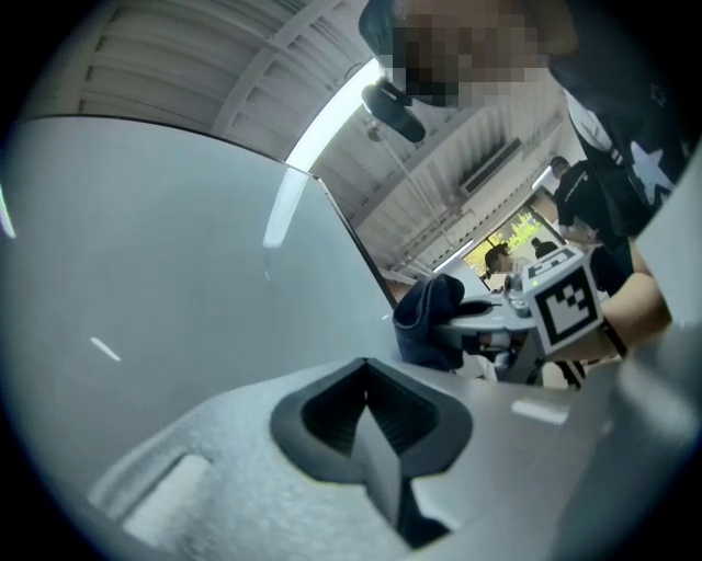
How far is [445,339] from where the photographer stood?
0.510ft

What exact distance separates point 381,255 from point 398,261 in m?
0.419

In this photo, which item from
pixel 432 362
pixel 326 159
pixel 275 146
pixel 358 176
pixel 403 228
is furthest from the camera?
pixel 403 228

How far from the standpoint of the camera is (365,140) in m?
1.217

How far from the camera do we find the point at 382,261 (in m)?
2.853

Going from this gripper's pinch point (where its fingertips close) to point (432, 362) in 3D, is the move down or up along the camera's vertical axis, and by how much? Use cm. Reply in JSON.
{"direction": "down", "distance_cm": 3.9}

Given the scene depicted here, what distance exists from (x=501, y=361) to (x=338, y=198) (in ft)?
5.897

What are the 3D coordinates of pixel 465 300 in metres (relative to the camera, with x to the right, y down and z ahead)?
(0.136, 0.026, 0.186)

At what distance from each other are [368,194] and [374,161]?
374mm

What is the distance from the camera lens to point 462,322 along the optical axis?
0.482 feet

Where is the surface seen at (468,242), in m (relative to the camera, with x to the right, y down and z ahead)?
(2.581, -0.861, 3.362)

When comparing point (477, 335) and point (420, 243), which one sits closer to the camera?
point (477, 335)

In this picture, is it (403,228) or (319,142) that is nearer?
(319,142)

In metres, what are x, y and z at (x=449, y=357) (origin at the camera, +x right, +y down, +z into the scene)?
(0.101, 0.085, 0.159)

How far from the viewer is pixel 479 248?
356.0 cm

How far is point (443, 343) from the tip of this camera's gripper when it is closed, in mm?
99

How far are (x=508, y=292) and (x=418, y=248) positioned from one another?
280.6 centimetres

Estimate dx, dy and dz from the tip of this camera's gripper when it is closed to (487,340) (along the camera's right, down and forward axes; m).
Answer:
(0.115, 0.003, 0.018)

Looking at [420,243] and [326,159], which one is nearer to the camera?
[326,159]

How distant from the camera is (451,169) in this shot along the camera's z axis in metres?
1.741

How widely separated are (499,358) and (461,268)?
4.216m

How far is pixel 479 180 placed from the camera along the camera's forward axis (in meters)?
1.787

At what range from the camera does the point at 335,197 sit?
63.06 inches

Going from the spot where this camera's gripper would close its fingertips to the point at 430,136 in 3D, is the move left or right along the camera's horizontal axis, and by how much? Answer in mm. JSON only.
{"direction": "right", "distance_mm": 771}

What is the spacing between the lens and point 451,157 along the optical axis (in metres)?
1.588

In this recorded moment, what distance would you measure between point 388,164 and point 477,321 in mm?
1857

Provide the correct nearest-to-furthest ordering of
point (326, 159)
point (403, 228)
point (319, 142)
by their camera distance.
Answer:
point (319, 142) < point (326, 159) < point (403, 228)
